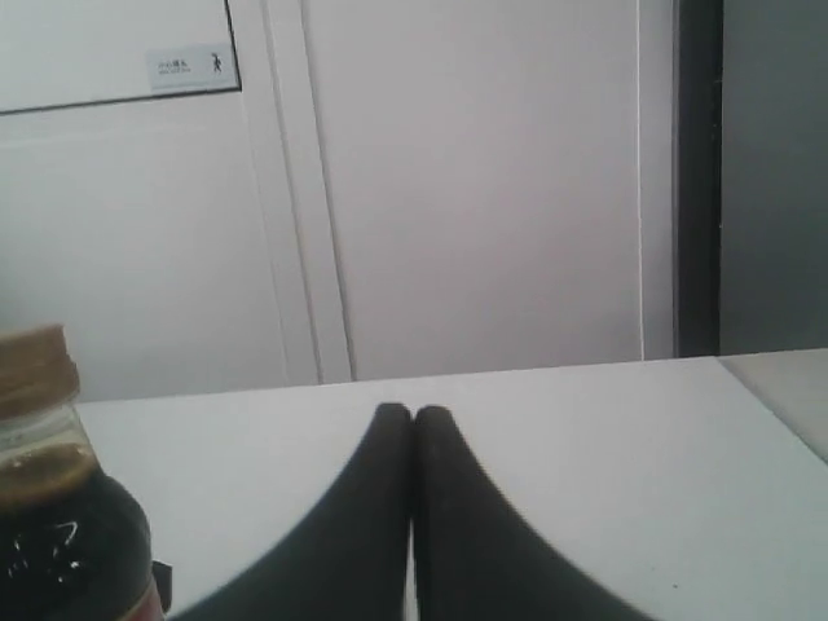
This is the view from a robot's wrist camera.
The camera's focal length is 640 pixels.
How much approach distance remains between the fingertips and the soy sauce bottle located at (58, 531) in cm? Moving straight along its axis, the tool tip reaches the level of the soy sauce bottle located at (58, 531) after 8.5 cm.
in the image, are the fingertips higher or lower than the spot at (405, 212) The fingertips are lower in the image.
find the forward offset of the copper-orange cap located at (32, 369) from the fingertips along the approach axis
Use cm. Counting only the direction the gripper points, the copper-orange cap located at (32, 369) is ahead of the jaw tips by 10.1 cm.
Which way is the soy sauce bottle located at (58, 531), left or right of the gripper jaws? Measured against the claw, the soy sauce bottle located at (58, 531) lies left.
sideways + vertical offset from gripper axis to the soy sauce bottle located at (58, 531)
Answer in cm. To center the soy sauce bottle located at (58, 531) on the tool axis, the gripper moves 12.5 cm to the left and 9.1 cm down.
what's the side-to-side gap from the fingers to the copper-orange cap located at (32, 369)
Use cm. The horizontal offset in the image from the tool tip to the copper-orange cap located at (32, 369) is 13.1 cm to the left.
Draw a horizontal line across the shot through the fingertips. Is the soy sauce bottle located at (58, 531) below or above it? In the shot, the soy sauce bottle located at (58, 531) is below the fingertips.
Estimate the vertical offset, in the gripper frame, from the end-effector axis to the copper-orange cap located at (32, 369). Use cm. The up/down move of the end effector in its own frame that lines it up with the copper-orange cap located at (32, 369) is 3.5 cm down.
